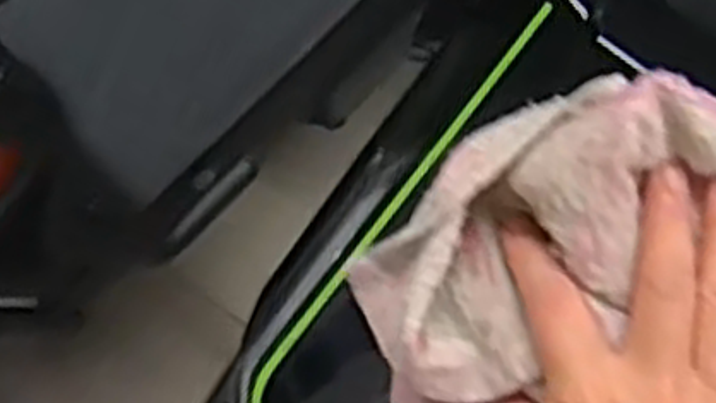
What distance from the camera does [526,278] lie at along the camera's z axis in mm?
438

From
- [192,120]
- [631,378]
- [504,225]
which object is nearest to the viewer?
[631,378]

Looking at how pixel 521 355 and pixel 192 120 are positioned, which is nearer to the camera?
pixel 521 355

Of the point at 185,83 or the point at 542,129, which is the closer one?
the point at 542,129

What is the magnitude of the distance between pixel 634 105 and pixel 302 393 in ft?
1.223

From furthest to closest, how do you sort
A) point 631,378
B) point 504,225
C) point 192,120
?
point 192,120 > point 504,225 > point 631,378

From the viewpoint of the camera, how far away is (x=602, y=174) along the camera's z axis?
41.2cm

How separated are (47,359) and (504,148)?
100.9 centimetres

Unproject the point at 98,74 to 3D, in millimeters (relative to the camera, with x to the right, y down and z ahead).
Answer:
(-272, -134, 1307)

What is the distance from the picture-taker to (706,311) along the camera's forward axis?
0.416 metres

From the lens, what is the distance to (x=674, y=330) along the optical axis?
1.359ft

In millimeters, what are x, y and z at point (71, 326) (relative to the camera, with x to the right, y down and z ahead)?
(-309, 135, 1353)

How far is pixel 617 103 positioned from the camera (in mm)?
421

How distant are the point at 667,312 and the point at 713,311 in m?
0.016

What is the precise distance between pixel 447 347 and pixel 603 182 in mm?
88

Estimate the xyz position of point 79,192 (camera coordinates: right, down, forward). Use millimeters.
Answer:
(-233, -7, 1045)

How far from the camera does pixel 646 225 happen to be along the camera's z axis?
431 millimetres

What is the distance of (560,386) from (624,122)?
92 mm

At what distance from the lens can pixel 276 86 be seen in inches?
46.45

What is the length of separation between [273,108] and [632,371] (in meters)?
0.809

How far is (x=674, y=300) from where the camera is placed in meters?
0.416

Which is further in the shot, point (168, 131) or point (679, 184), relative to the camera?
point (168, 131)

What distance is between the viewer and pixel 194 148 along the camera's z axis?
1190 millimetres
